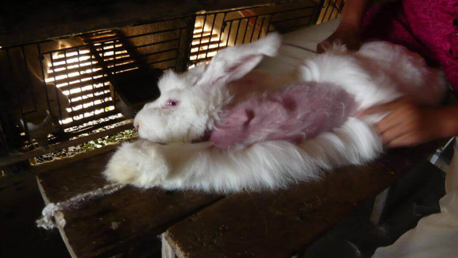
the white angora rabbit at [268, 118] z distance from camera (cm): 76.4
distance from camera to the worn wooden bench at [213, 212] (cm): 70.8
the wooden plank at [286, 212] depth from viewpoint (cm): 72.1
point [263, 174] camera depth (cm): 73.3
point [229, 74] depth value (cm): 80.2
